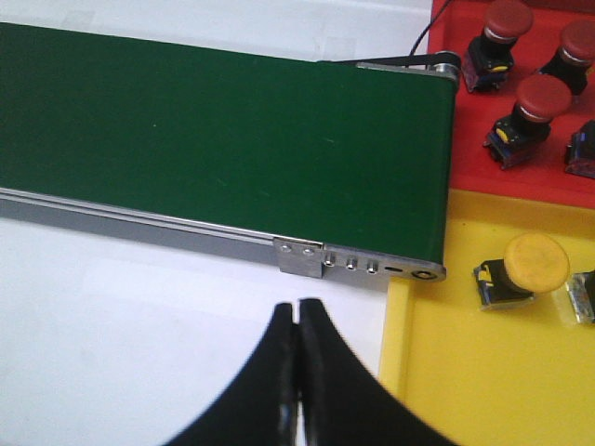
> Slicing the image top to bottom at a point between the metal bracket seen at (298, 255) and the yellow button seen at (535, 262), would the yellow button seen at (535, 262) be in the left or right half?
Right.
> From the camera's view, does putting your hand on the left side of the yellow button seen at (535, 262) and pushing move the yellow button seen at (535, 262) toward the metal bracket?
No.
